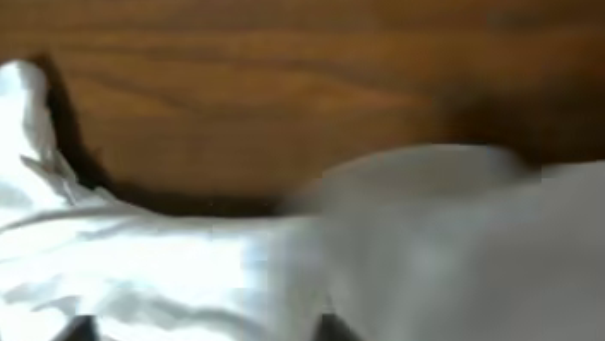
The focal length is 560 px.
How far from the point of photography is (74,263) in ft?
0.705

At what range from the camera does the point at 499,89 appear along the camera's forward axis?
0.162 metres

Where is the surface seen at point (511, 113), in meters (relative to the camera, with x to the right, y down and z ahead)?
(0.055, -0.015, 0.160)

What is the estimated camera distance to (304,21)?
19.8cm

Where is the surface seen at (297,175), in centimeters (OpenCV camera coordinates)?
(-0.3, 0.2, 19.3)

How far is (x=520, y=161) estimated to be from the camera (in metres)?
0.157

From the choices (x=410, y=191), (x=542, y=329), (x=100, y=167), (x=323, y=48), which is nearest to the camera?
(x=542, y=329)

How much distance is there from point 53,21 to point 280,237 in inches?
7.77

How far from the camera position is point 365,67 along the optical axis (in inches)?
7.24

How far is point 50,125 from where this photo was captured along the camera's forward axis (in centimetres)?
26.1

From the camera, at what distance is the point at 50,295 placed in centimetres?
21.9

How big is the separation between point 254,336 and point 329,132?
7.0 cm

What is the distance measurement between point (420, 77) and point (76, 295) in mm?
152

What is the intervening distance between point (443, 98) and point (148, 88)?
12.9 cm

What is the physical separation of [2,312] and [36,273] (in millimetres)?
30

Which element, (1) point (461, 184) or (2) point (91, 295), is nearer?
(1) point (461, 184)

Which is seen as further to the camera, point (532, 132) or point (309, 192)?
point (309, 192)

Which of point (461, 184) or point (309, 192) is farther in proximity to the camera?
point (309, 192)

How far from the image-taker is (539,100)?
0.157 metres

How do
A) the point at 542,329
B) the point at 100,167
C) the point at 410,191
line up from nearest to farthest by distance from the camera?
the point at 542,329
the point at 410,191
the point at 100,167

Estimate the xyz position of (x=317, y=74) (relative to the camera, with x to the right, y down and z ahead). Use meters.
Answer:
(0.005, -0.033, 0.193)

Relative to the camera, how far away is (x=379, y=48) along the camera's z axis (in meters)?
0.182

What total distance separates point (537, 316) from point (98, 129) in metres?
0.196
